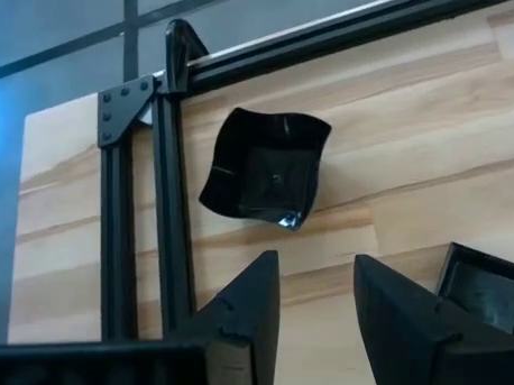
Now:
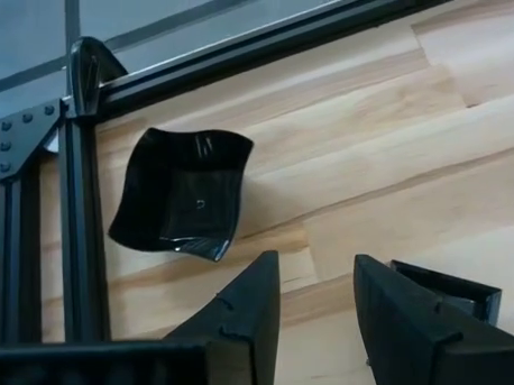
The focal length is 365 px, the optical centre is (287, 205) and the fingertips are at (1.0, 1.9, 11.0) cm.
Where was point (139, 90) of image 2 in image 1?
[223, 71]
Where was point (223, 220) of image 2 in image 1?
[298, 195]
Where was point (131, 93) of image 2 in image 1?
[216, 74]
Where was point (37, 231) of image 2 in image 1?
[131, 193]
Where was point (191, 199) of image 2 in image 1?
[268, 173]
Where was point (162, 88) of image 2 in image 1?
[242, 70]
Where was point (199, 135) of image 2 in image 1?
[279, 116]
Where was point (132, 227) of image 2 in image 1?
[217, 195]
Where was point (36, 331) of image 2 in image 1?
[132, 277]
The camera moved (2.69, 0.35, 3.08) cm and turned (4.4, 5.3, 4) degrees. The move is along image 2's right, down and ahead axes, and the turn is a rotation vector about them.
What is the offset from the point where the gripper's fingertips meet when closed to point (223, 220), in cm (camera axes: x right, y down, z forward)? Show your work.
Same point in image 1: (298, 195)
Lens distortion: small
Without the rotation = (298, 195) rotated by (-4.4, -5.3, -4) degrees = (264, 223)
Disparity in x = 264 − 223 = 41 px
Pixels from centre = 264 − 287 = -23 px
Depth = (focal length × move right − pixels from centre × move ahead) ÷ disparity = (365 × 2.69 − (-23) × 3.08) ÷ 41 = (981.85 − (-70.84)) ÷ 41 = 1052.69 ÷ 41 = 25.7 cm
Right of the camera = (x − centre x) × depth ÷ focal length = (223 − 287) × 25.7 ÷ 365 = -4.5 cm
Down from the camera = (y − centre y) × depth ÷ focal length = (220 − 205) × 25.7 ÷ 365 = 1.1 cm
From the fingertips = (right, down, depth) − fingertips = (-4.5, 1.1, 25.7) − (1.0, 1.9, 11.0) = (-5.5, -0.8, 14.7) cm
Would the fingertips close on that exact spot? no
